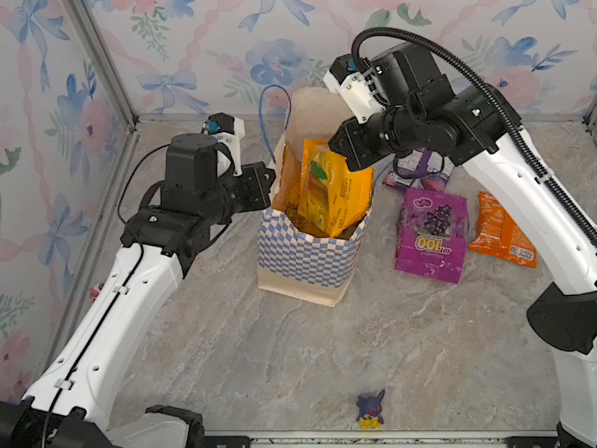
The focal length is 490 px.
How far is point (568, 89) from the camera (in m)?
1.20
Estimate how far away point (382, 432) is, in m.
0.79
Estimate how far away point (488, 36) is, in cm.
109.9
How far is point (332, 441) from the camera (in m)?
0.79
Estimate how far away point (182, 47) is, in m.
1.11
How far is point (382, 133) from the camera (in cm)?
61.1
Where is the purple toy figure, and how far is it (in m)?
(369, 408), 0.758 m
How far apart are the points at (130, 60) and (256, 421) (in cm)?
82.1
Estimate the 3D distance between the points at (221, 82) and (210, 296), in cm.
52.6
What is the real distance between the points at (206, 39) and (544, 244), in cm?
86.0
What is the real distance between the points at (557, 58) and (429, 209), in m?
0.50
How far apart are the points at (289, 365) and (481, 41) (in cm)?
79.8
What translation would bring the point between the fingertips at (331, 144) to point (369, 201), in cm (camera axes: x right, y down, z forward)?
5.7, 8.7, 0.6
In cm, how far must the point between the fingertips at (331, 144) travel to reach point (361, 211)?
11.1
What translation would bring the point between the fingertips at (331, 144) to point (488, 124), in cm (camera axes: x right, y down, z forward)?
16.3, -1.0, -23.1
